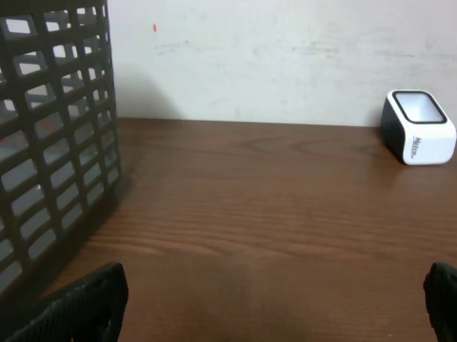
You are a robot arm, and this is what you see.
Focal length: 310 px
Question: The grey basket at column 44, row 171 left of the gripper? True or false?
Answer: true

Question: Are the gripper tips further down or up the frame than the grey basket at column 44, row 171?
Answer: down

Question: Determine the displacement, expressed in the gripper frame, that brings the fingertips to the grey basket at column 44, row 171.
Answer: 177 mm left; 32 mm down; 142 mm forward

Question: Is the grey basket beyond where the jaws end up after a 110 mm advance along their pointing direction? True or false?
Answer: true

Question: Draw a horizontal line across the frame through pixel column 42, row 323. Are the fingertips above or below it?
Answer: above

